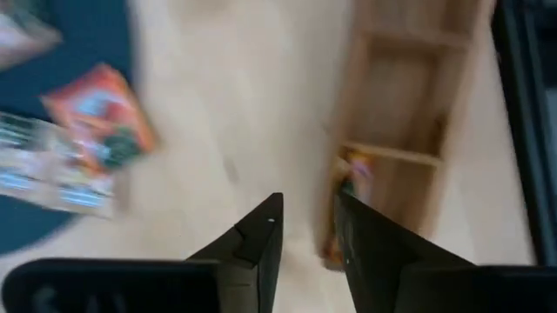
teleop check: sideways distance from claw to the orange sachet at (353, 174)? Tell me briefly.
39 millimeters to the right, approximately.

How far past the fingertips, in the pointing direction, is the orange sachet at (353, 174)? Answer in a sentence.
That'd be 79 millimeters.

